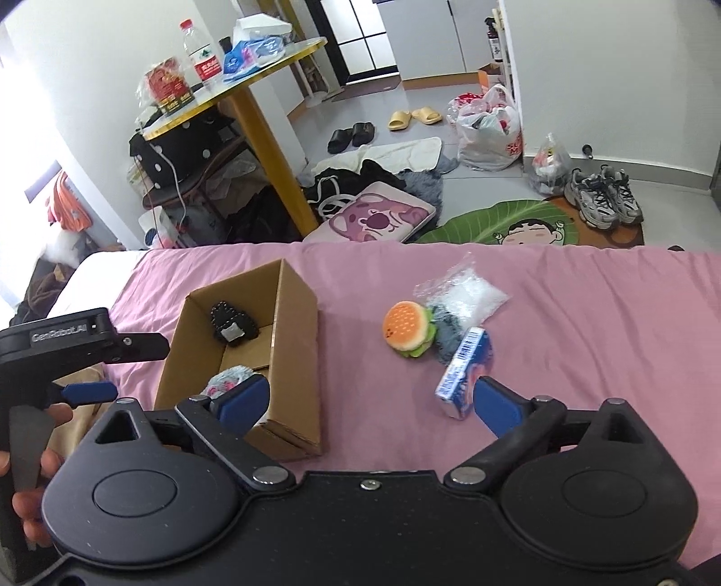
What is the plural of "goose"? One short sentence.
The plural of "goose" is "geese".
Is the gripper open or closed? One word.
Open
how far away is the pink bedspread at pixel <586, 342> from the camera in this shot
27.6 centimeters
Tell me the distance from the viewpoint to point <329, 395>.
33.5 centimeters
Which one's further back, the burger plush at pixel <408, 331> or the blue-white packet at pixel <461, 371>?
the burger plush
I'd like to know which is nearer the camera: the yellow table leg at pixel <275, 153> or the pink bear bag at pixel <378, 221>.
the yellow table leg
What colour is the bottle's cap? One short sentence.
The bottle's cap is red.
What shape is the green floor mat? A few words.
Like a leaf
